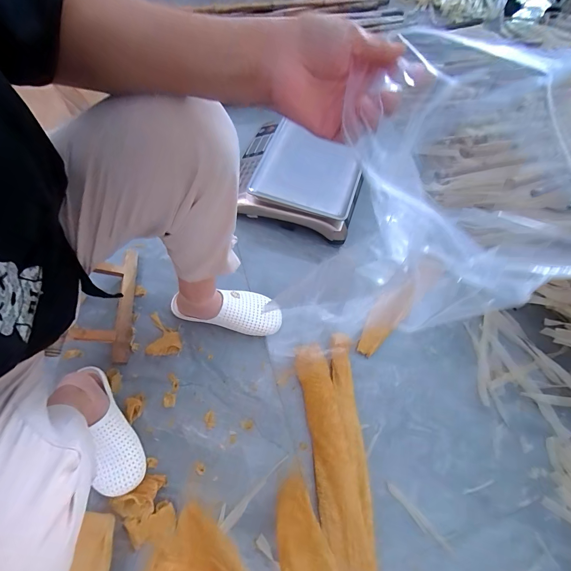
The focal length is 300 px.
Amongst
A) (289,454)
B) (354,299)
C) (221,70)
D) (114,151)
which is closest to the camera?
(221,70)

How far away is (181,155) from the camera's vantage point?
0.30 m

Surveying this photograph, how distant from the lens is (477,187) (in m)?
0.69

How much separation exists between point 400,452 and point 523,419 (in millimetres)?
258

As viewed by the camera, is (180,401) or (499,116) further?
(499,116)

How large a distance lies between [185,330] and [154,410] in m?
0.17

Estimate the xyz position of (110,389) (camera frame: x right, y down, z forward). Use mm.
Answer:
(-343, 204, 581)

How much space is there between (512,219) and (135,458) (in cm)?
67.7

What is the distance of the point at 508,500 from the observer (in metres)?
0.53

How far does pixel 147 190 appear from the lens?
33.0cm

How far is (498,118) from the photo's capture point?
2.452 feet

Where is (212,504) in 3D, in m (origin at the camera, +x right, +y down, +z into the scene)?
(-0.130, 0.391, 0.529)

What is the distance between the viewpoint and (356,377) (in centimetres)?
62.0

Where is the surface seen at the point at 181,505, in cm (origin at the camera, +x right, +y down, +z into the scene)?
(-18.3, 38.7, 52.1)

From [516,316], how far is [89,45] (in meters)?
0.82

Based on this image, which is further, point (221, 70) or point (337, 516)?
point (337, 516)

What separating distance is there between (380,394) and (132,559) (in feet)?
1.72

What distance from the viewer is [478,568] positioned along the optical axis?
19.65 inches

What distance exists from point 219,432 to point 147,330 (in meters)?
0.27

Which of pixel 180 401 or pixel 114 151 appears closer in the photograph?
pixel 114 151

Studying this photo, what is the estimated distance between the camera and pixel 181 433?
1.871 ft

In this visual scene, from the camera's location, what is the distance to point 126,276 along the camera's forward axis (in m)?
0.68

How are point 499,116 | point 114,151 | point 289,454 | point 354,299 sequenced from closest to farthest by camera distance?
point 114,151 → point 354,299 → point 289,454 → point 499,116
